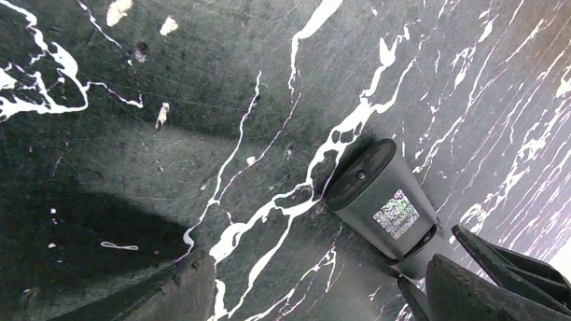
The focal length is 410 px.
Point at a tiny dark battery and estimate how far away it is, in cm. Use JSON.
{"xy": [374, 196], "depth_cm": 18.1}
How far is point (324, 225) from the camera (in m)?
0.197
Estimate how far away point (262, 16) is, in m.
0.111
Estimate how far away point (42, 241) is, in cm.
11.2
